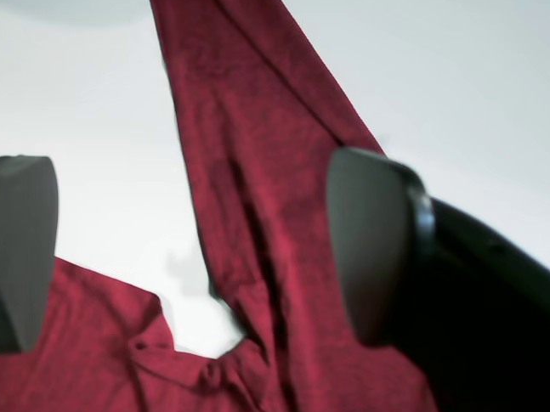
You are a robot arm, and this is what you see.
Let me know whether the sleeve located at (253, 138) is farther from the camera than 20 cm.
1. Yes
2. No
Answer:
1
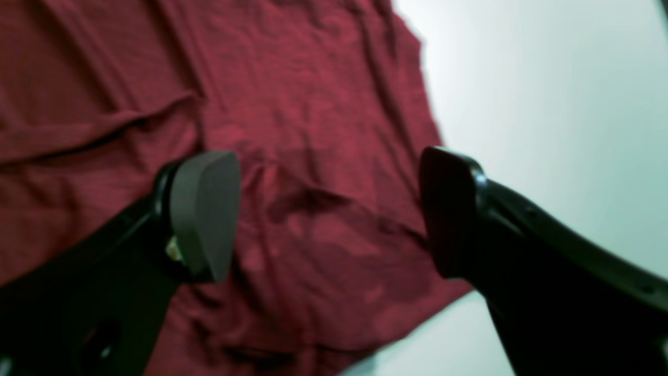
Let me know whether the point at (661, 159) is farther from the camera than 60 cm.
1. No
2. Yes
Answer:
1
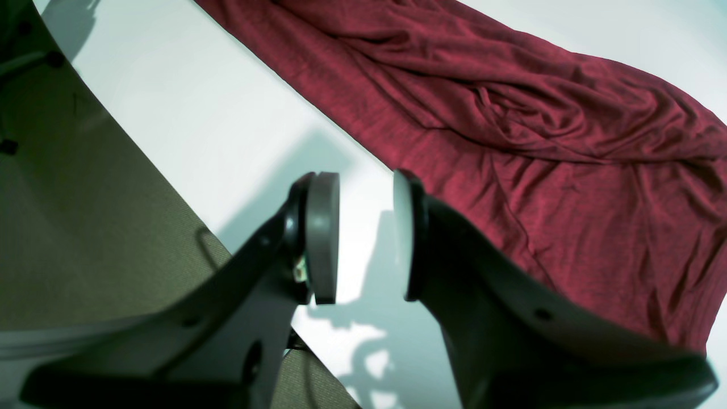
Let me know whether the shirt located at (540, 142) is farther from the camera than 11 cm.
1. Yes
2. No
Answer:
1
